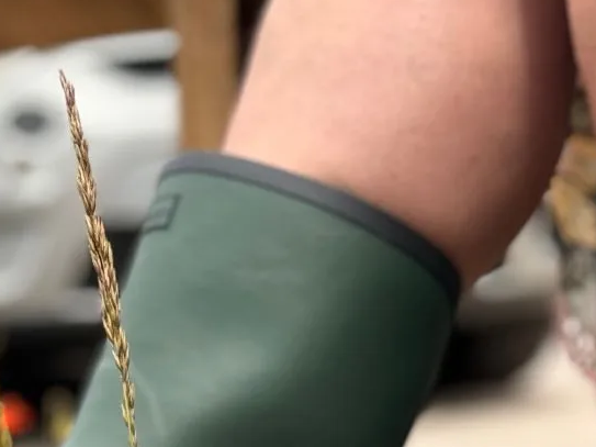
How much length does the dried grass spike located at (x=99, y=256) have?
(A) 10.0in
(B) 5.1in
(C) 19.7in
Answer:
(B)
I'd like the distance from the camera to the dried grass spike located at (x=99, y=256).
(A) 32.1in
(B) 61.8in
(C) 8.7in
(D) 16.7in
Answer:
(A)
